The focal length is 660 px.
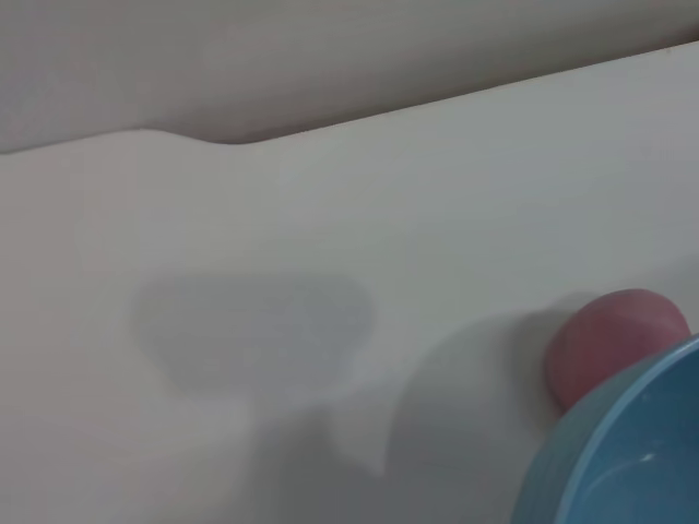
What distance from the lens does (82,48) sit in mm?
286

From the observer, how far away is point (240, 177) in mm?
330

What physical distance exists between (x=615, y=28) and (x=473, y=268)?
21.0 centimetres

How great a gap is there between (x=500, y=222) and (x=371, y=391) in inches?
4.45

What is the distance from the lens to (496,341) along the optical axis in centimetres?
30.5

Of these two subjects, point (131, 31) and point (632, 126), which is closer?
point (131, 31)

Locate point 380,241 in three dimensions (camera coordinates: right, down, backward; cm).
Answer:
(1.9, -1.1, -32.2)

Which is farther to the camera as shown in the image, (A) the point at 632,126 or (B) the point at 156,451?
(A) the point at 632,126

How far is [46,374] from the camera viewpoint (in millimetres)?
273

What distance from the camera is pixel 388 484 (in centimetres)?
26.9

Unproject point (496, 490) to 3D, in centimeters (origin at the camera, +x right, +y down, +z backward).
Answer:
(6.3, 9.2, -27.3)

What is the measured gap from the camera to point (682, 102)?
0.39 metres

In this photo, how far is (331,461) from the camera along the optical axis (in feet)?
0.89

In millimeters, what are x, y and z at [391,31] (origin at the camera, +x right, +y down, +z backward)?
(26, -121, -347)

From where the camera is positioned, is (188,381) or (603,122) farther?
(603,122)

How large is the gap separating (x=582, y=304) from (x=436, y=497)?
11.9 cm

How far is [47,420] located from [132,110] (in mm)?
152

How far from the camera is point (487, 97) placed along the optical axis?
1.228 feet

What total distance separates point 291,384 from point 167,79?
0.514 ft

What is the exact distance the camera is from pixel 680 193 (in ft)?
1.18

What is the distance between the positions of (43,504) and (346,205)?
7.18 inches
